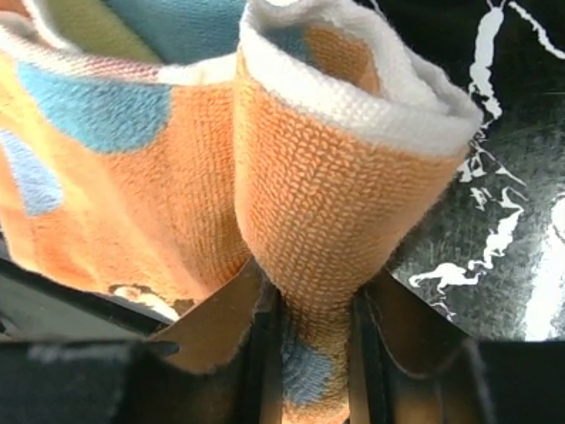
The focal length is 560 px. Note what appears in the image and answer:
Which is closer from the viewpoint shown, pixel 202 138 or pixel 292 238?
pixel 292 238

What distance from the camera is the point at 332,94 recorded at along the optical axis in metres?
0.08

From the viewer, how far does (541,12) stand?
0.336 ft

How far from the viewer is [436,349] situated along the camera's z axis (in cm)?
7.3

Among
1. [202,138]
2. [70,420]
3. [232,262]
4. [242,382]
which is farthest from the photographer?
[232,262]

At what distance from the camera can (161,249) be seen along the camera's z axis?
6.71 inches

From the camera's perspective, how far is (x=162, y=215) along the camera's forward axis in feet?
0.50

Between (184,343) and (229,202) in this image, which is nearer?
(184,343)

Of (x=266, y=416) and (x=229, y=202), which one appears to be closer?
(x=266, y=416)

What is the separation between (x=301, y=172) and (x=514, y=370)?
60 millimetres

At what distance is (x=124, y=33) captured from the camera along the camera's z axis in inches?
5.76

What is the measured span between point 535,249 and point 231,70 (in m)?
0.09

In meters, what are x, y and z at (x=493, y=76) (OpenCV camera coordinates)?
(0.046, -0.029, 0.116)

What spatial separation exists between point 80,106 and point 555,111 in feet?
0.36

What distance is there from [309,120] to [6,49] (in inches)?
3.84

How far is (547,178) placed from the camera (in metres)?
0.13

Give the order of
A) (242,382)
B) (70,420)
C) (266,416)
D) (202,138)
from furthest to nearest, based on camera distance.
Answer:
1. (202,138)
2. (266,416)
3. (242,382)
4. (70,420)

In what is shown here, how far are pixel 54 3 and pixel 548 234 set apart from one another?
0.451 feet

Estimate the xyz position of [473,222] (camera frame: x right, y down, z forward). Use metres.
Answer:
(0.051, 0.003, 0.147)

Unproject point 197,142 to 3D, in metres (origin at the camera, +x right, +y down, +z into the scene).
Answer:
(-0.020, -0.016, 0.133)

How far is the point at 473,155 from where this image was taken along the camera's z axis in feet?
0.43

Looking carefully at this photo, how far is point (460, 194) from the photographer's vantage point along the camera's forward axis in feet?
0.47

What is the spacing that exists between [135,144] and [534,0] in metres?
0.10
